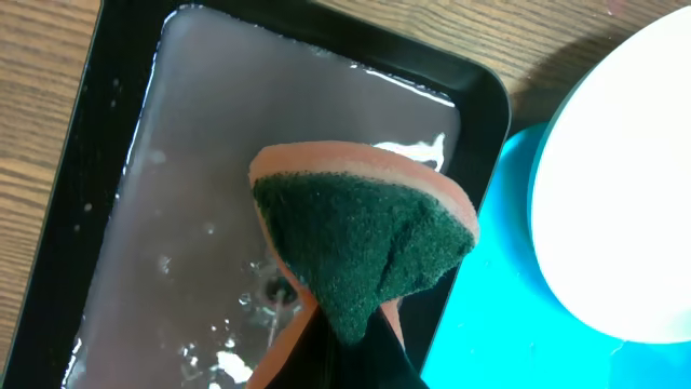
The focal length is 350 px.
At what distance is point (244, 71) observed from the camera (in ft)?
0.617

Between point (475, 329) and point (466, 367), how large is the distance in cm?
2.6

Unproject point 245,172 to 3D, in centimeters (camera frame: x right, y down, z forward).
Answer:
(-5.6, -1.3, 19.4)

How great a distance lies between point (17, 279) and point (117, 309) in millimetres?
55

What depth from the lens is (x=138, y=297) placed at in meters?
0.195

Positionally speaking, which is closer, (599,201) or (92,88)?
(92,88)

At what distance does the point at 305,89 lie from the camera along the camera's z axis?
0.192 metres

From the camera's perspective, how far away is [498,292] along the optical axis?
0.215 meters

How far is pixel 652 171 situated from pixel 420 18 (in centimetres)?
15.9

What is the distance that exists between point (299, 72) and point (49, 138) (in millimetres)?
138

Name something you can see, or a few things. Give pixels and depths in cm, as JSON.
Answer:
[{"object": "orange-and-green sponge", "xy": [362, 243], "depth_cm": 7.4}]

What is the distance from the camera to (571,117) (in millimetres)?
176

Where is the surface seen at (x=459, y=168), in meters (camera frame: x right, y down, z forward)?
(0.063, -0.016, 0.195)

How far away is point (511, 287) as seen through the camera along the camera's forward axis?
0.708ft

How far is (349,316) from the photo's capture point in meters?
0.074

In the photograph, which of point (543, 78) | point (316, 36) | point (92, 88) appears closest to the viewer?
point (92, 88)

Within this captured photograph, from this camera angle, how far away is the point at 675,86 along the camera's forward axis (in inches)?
7.45

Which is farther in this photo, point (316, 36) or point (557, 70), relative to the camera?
point (557, 70)
